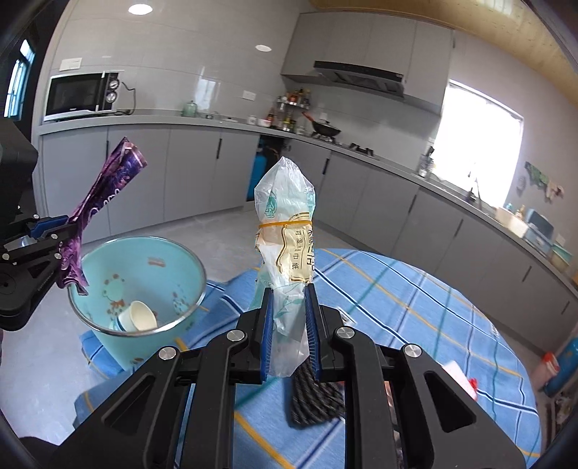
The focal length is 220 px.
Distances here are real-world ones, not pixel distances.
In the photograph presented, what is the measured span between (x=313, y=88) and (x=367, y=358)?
287.6 cm

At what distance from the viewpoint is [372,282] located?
0.377 metres

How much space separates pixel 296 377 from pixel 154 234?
146.3cm

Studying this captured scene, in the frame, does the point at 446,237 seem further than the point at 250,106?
No

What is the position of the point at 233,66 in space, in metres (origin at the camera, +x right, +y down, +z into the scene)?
(-0.507, -1.620, 1.620)

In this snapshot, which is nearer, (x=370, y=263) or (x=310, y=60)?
(x=370, y=263)

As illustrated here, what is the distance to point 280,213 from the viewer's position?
15.5 cm

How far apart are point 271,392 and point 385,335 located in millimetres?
189

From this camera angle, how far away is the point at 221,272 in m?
1.213

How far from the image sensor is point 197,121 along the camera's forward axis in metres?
1.158

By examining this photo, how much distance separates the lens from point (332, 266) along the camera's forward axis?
1.275 ft

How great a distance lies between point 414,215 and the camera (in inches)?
60.40

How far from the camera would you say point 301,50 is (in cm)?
184.3

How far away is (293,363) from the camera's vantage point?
119 mm

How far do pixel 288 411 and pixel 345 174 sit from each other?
1843 millimetres

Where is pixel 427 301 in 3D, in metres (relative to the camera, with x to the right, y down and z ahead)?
(0.274, 0.126, 0.359)

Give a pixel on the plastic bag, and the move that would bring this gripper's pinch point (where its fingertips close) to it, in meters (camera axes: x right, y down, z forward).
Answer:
(287, 235), offset (0.000, -0.038, 0.019)

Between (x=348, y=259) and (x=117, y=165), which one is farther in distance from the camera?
(x=348, y=259)
